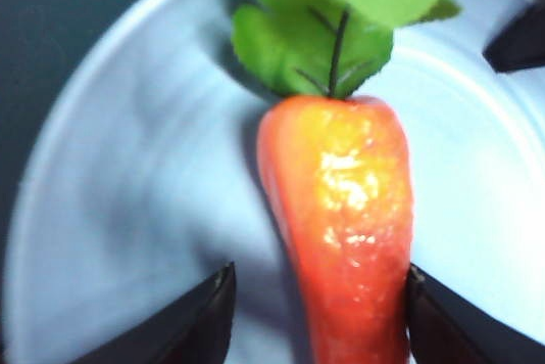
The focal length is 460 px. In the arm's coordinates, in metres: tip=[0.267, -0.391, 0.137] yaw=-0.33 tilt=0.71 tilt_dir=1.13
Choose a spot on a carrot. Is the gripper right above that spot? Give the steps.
Carrot: pixel (342, 217)
Where the gripper would land: (319, 279)
Offset right in the picture: about 0.004 m
Offset up in the picture: about 0.013 m
Picture right, in the arm's axes = (cos(yaw), sin(yaw)) = (cos(-0.33), sin(-0.33)) = (0.946, -0.324)
Picture up, in the arm's axes = (-sin(yaw), cos(yaw)) = (0.324, 0.946)
Move = offset right * picture right + offset up * picture up = 0.004 * (0.946, -0.324) + 0.013 * (0.324, 0.946) = (0.008, 0.011) m
Goal = tip + move = (0.267, -0.391) + (0.008, 0.011) = (0.275, -0.380) m
Length of the move = sqrt(0.008^2 + 0.011^2) = 0.014 m
Lined up (within 0.02 m)? 0.014 < 0.02, so yes
